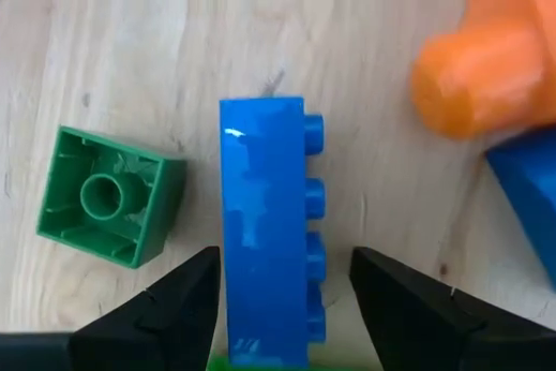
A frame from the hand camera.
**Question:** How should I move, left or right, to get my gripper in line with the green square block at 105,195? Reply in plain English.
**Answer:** For alignment with the green square block at 105,195, the direction of travel is left.

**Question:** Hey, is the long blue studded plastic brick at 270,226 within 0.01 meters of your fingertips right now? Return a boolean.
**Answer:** False

